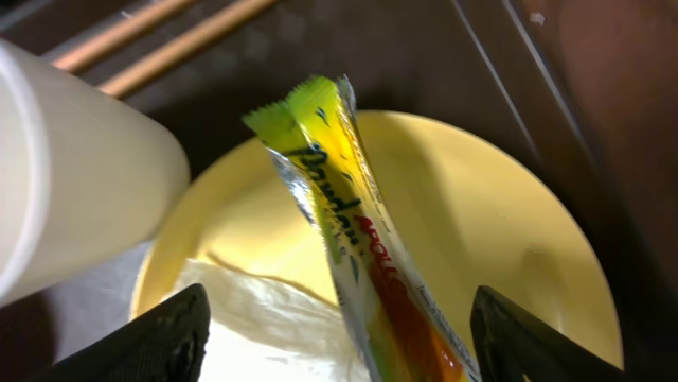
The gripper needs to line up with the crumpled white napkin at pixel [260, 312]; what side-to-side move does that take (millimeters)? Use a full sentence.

The lateral shift required before the jaws line up with the crumpled white napkin at pixel [260, 312] is 33 millimeters left.

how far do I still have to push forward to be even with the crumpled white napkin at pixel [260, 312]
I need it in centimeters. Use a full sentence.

Counting only the direction the gripper points, the crumpled white napkin at pixel [260, 312] is ahead of the jaw tips by 4 centimeters.

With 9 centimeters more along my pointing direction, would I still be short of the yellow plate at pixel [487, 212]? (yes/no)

No

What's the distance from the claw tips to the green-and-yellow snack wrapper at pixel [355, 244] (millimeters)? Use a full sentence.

The straight-line distance between the gripper tips and the green-and-yellow snack wrapper at pixel [355, 244] is 26 millimeters.

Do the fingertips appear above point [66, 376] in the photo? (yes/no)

Yes.

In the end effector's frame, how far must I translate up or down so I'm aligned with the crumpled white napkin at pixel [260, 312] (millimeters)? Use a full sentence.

The gripper's vertical error to the crumpled white napkin at pixel [260, 312], expressed in its own frame, is 41 millimeters down.

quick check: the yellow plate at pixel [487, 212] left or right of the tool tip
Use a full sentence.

The side of the gripper that the yellow plate at pixel [487, 212] is on is the right.

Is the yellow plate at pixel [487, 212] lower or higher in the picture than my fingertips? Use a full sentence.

The yellow plate at pixel [487, 212] is higher in the picture.

